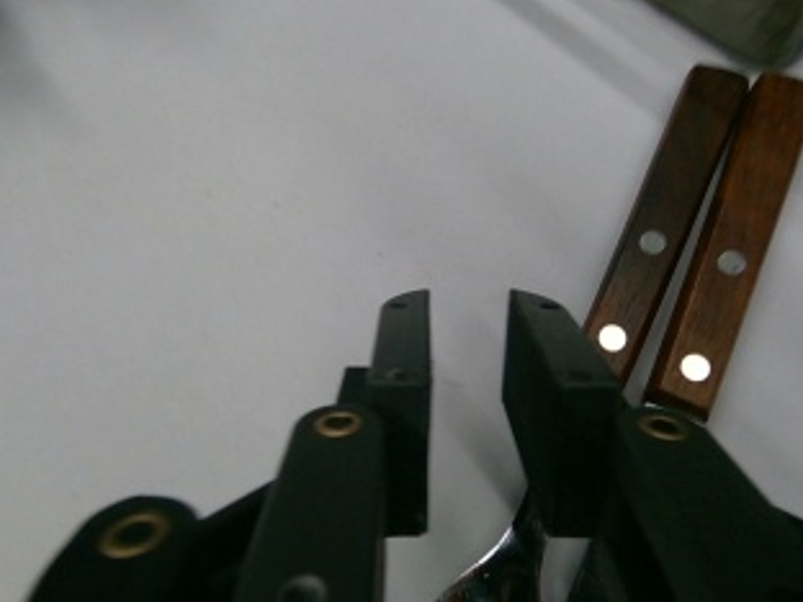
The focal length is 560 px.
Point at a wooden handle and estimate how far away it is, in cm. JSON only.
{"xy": [778, 117], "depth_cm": 14.1}
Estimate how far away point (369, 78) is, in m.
0.177
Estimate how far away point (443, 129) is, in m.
0.165
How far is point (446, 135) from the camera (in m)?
0.164
